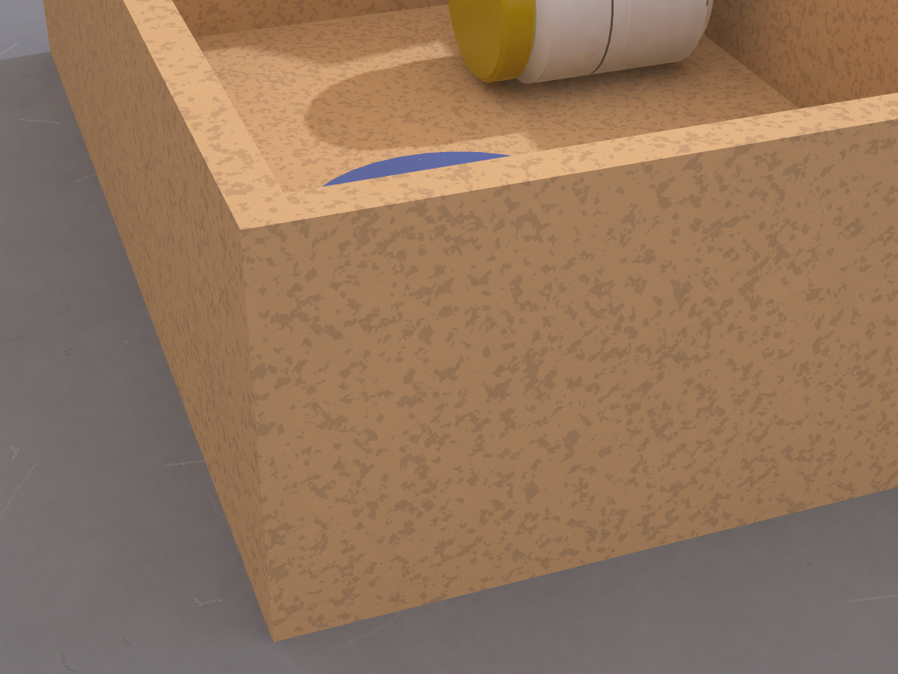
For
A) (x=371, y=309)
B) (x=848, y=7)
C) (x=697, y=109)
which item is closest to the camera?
(x=371, y=309)

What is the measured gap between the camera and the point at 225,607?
406 mm

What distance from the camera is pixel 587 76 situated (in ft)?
2.235

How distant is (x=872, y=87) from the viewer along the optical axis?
0.601 meters

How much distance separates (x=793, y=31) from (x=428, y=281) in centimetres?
34.9

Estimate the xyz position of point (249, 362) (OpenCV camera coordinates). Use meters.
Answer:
(-0.045, 0.006, 0.350)

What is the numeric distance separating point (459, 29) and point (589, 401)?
32.6cm

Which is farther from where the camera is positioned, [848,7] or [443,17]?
[443,17]

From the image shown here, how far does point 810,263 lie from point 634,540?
3.53 inches

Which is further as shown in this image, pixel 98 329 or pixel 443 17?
pixel 443 17

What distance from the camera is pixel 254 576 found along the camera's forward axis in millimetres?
406

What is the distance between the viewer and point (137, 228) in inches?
20.14

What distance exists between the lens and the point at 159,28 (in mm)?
422

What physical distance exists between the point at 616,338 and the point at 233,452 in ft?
0.337

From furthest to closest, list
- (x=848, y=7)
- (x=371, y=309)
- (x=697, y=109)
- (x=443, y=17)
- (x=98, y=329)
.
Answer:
1. (x=443, y=17)
2. (x=697, y=109)
3. (x=848, y=7)
4. (x=98, y=329)
5. (x=371, y=309)

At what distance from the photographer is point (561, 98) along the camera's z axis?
662mm

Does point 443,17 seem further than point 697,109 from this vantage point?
Yes

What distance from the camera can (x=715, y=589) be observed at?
0.413m

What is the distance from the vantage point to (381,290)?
1.150 feet

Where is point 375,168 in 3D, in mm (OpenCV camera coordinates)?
(-23, -53, 495)

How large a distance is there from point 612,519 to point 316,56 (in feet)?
1.142

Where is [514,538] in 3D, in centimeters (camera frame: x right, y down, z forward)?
(1.7, 5.3, 40.6)

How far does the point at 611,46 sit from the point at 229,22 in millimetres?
185
